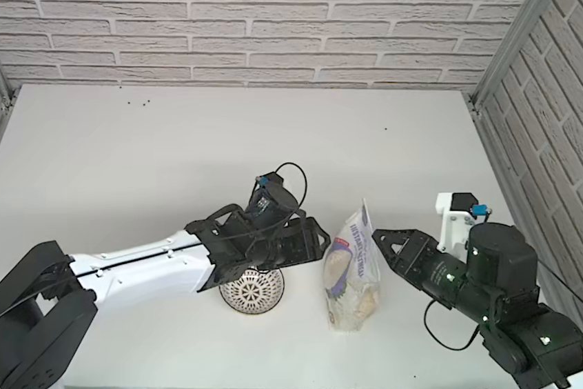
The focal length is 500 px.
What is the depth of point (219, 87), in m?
1.240
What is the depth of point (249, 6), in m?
1.071
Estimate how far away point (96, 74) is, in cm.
121.7
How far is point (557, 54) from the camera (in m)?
0.992
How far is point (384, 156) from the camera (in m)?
1.164
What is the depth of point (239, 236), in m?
0.664
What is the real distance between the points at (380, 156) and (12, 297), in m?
0.901
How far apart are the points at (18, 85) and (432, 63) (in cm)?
101.1
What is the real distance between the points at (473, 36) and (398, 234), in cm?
64.6
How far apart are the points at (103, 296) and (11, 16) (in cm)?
82.2
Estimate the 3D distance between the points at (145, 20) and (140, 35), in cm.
4.7
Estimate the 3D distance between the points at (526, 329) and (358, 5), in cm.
73.0
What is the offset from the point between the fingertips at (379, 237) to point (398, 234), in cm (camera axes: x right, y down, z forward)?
1.2, -1.4, -4.8
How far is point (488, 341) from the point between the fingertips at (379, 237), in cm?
22.0
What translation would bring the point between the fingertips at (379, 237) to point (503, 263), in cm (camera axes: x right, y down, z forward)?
6.6, -1.2, -21.3
